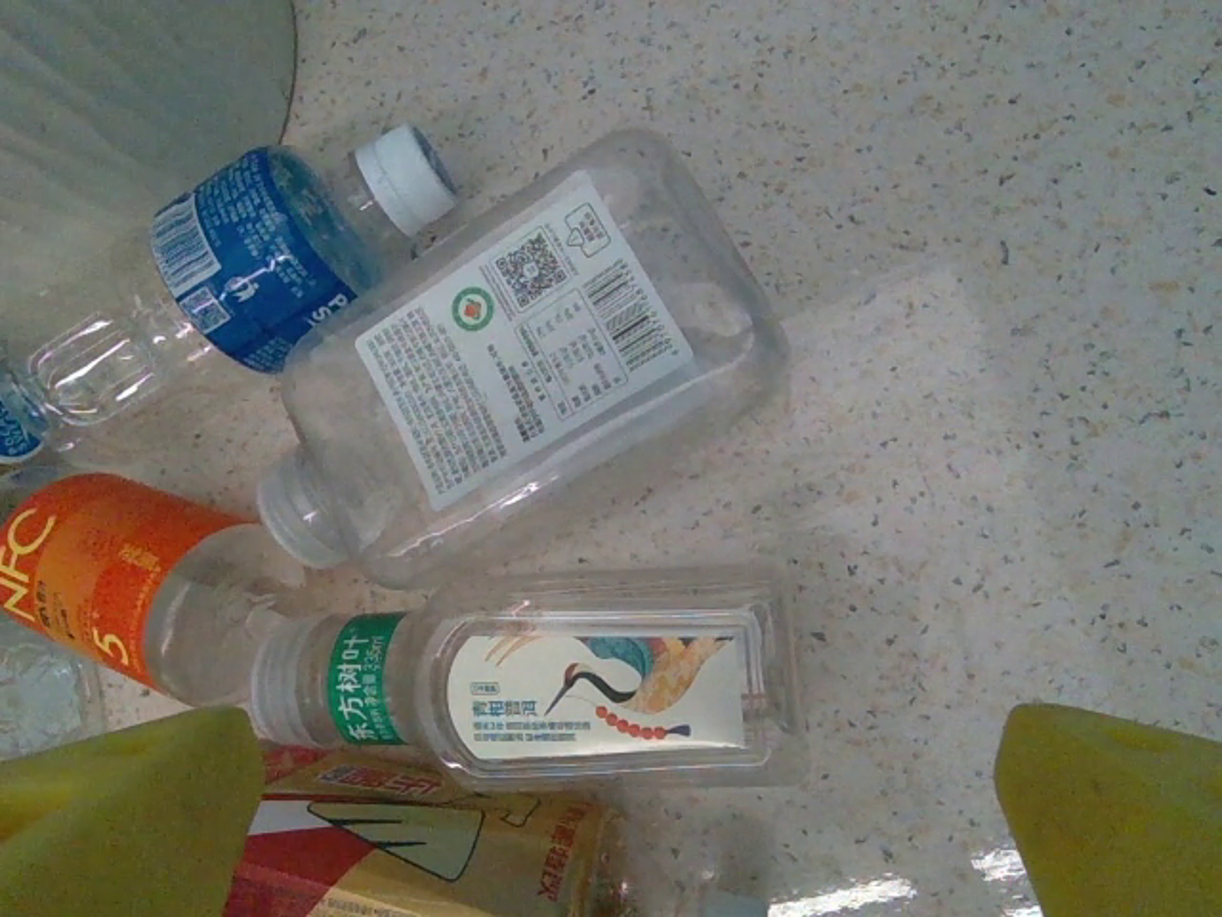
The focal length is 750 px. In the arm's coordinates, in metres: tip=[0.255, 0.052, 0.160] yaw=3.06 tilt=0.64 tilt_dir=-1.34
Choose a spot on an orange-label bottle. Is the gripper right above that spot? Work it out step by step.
Orange-label bottle: pixel (90, 549)
Going straight down, the gripper lands at: (708, 661)
Gap right in the picture ≈ -0.185 m
Gap up in the picture ≈ 0.030 m
Picture right, in the arm's axes = (cos(yaw), sin(yaw)) = (cos(3.06), sin(3.06)) = (-0.997, 0.082)
Picture up, in the arm's axes = (-sin(yaw), cos(yaw)) = (-0.082, -0.997)
Move = gap right × picture right + gap up × picture up = -0.185 × (-0.997, 0.082) + 0.030 × (-0.082, -0.997) = (0.182, -0.045) m
Target = tip + move = (0.255, 0.052) + (0.182, -0.045) = (0.437, 0.007) m
Length of the move = √(0.182² + (-0.045)²) = 0.187 m
Lined up (within 0.02 m)? 0.187 ≥ 0.02, so no
